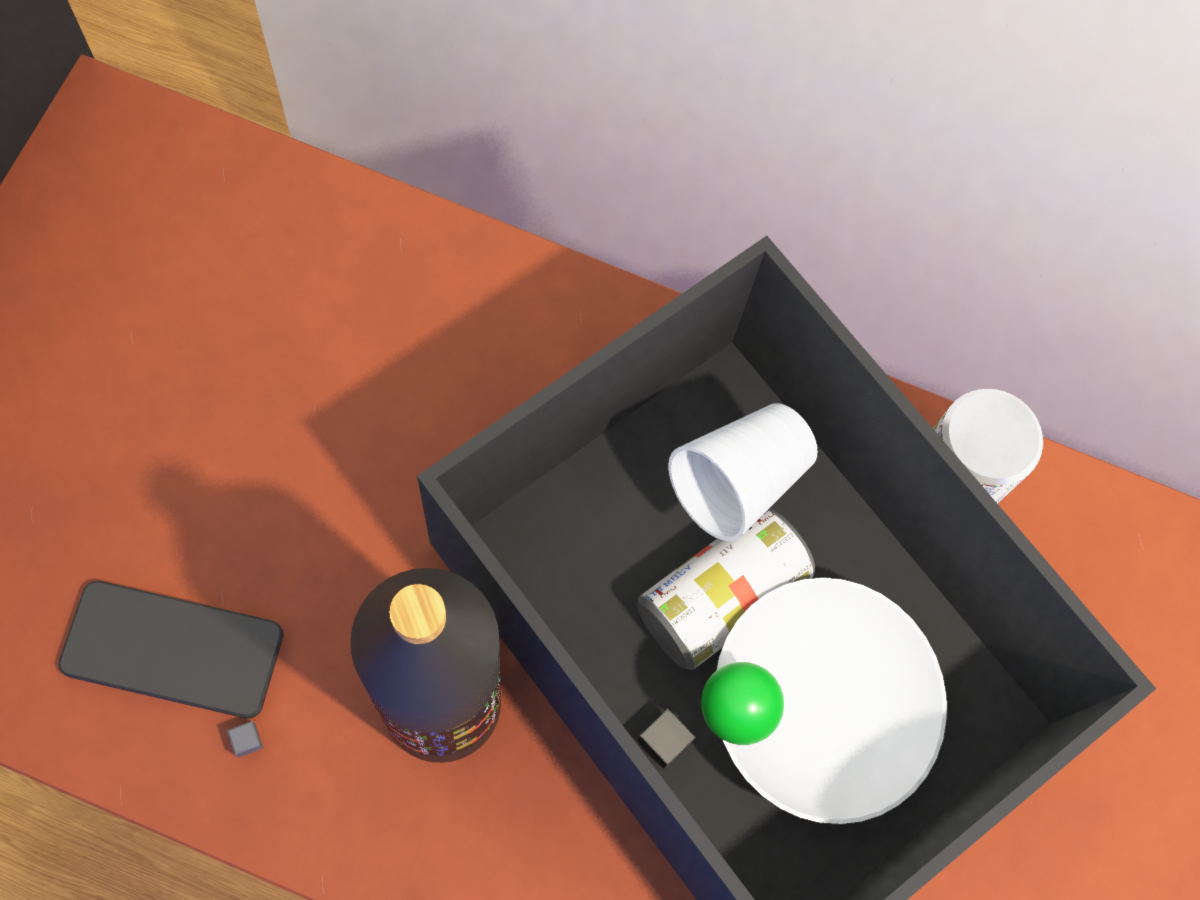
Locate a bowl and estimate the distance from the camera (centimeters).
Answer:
(840, 700), 113.0 centimeters

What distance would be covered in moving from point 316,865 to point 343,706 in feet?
0.373

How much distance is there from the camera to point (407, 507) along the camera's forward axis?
116.9cm

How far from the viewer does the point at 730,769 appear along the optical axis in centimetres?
111.6

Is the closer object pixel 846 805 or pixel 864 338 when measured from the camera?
pixel 846 805

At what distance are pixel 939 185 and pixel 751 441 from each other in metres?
0.500

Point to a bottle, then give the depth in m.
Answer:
(430,662), 0.857 m

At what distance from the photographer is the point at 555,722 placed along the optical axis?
112.3 centimetres

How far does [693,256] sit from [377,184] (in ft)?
1.924

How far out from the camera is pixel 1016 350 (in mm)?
1664

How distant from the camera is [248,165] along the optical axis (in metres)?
1.254

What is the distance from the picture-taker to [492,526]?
1165 millimetres

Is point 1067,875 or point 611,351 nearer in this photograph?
point 611,351

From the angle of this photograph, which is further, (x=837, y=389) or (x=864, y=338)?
(x=864, y=338)

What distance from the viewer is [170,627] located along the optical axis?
112.1cm

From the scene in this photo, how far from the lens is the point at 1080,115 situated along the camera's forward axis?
1264 millimetres

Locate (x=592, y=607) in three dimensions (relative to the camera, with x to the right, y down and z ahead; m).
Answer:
(-0.006, 0.119, 1.149)

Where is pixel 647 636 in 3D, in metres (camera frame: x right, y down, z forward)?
(0.036, 0.140, 1.144)

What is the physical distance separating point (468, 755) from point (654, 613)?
17.4cm
